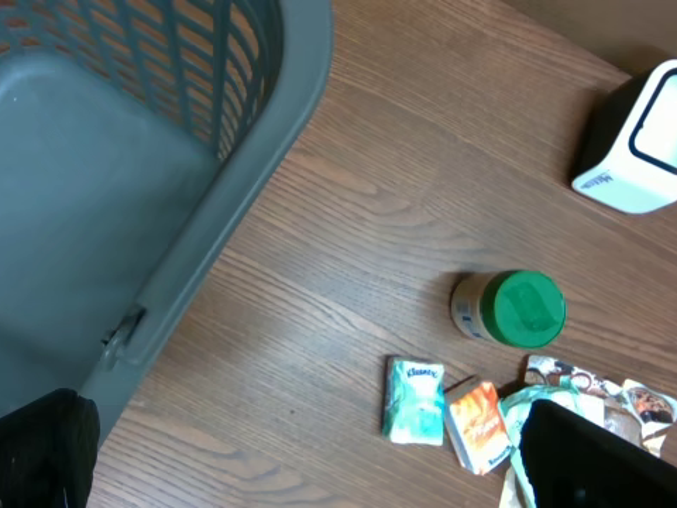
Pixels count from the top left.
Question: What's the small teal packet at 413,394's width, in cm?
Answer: 5.2 centimeters

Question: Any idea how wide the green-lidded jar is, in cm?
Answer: 6.1 centimeters

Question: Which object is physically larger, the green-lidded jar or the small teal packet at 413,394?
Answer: the green-lidded jar

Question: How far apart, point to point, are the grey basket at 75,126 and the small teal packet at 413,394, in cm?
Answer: 38.4 centimeters

